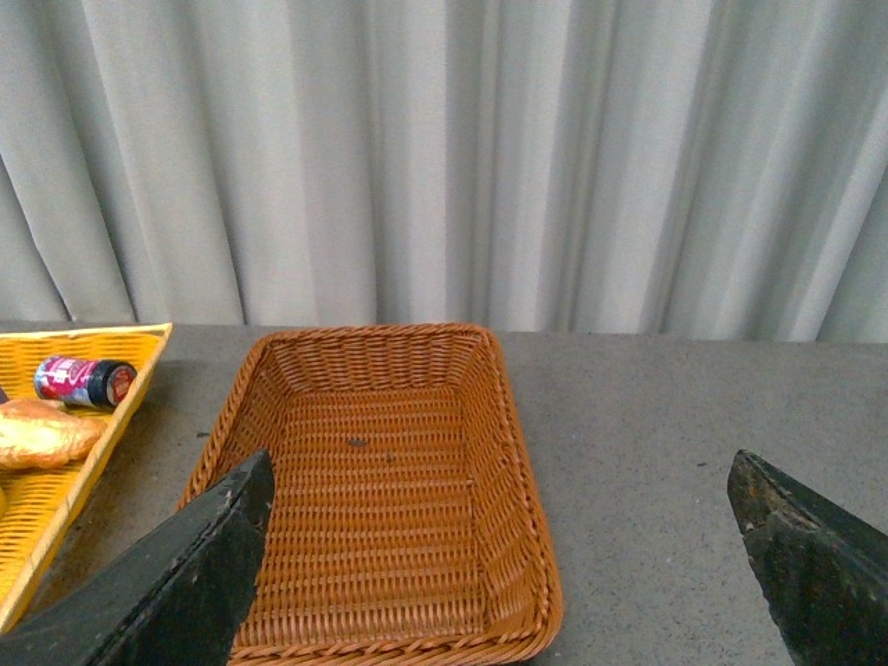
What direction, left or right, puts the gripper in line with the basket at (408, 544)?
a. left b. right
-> a
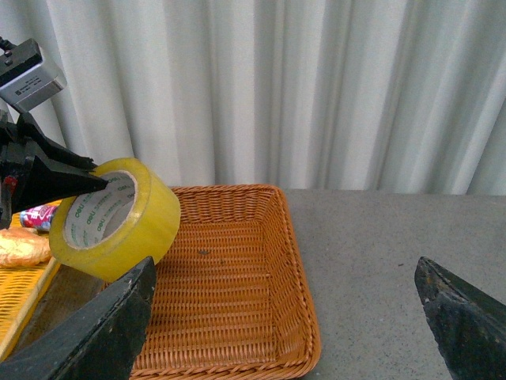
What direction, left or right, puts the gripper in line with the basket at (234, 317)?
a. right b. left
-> b
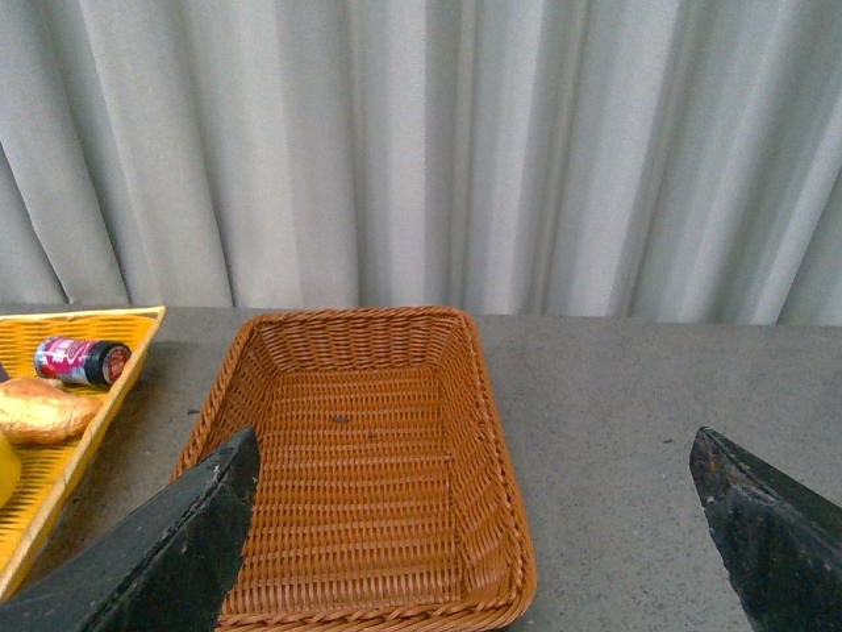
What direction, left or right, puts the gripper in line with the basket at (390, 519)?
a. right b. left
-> b
